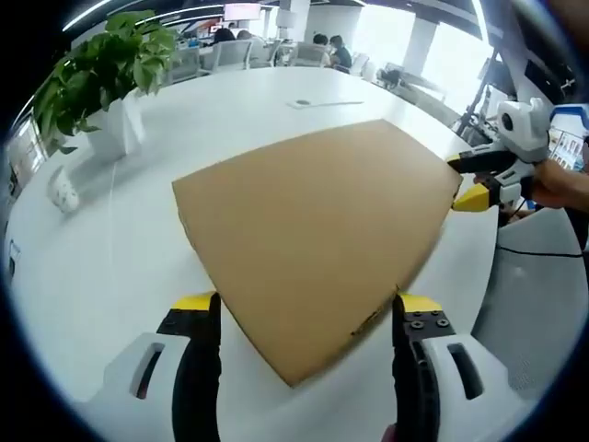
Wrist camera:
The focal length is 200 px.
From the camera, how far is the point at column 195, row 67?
Maybe 1871 mm.
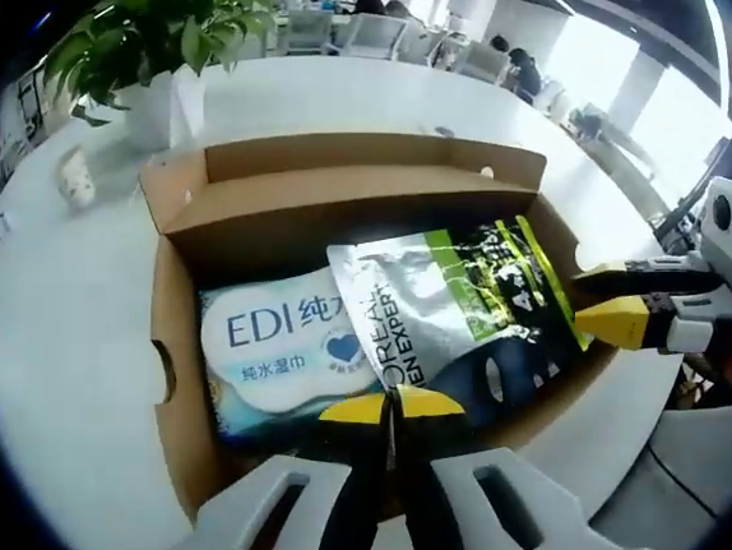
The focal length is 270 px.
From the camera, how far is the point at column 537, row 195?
Maybe 202 mm.
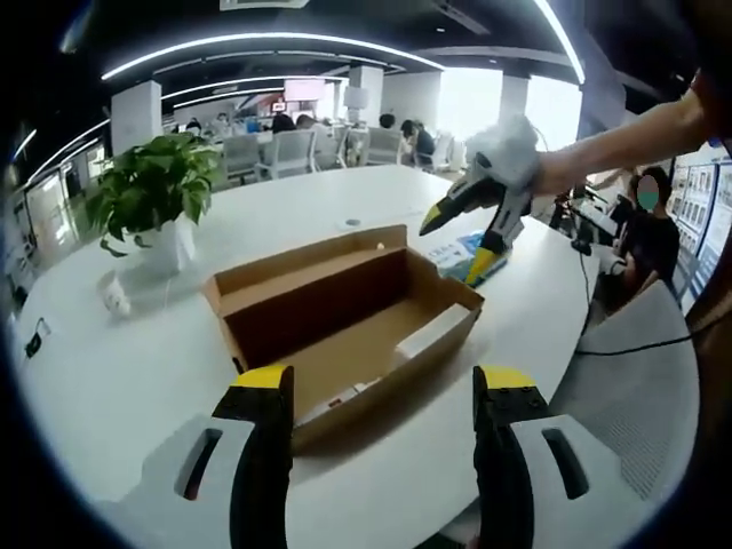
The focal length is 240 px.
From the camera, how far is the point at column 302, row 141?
Maybe 2012 mm.
